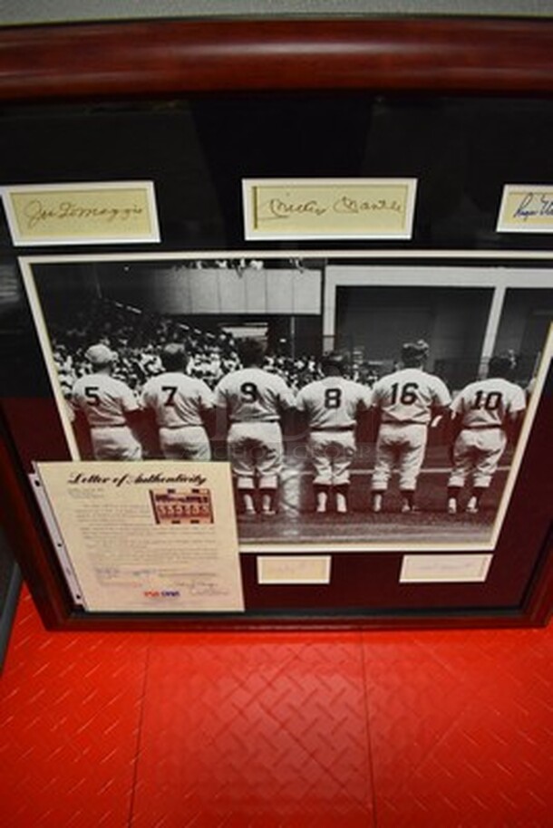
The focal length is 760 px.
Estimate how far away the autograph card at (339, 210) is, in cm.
57.4
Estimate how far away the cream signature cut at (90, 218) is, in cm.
57.7
